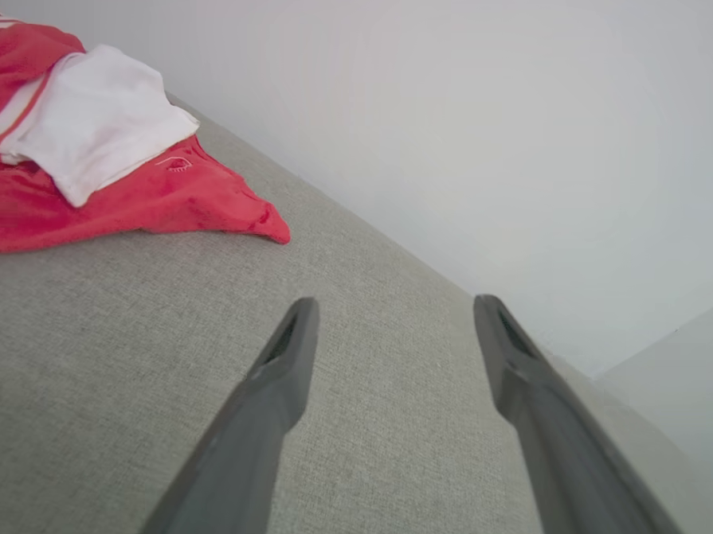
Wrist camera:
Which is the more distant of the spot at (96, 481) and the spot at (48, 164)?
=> the spot at (48, 164)
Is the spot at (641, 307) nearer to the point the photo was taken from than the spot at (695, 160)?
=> no
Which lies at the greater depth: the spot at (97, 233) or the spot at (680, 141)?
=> the spot at (680, 141)
